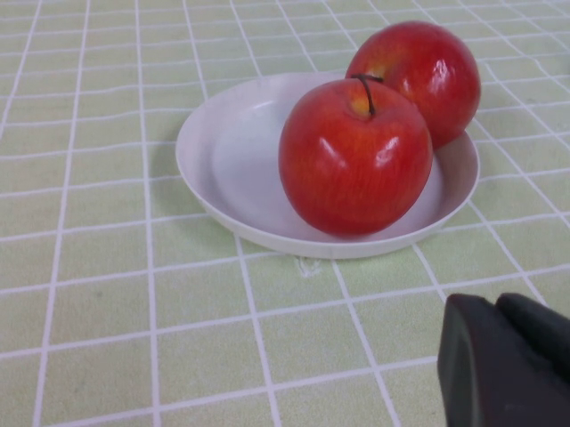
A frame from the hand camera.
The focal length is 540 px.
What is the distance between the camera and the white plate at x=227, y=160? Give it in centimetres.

35.3 centimetres

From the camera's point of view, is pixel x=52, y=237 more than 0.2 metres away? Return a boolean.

True

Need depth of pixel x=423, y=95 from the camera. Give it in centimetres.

30.4 centimetres

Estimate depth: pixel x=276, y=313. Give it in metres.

0.265 metres

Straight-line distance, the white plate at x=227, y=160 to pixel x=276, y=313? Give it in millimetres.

127 millimetres

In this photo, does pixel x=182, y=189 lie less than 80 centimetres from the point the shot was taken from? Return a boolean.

True

